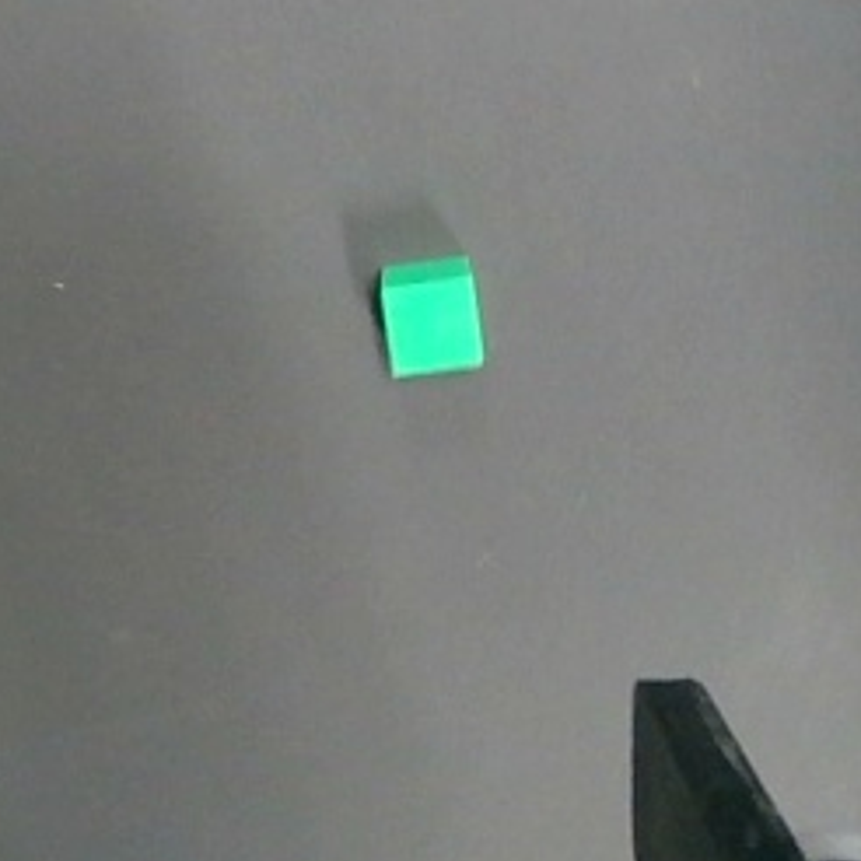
Q1. how wide would u say the green cube is
A1. approx. 39 millimeters

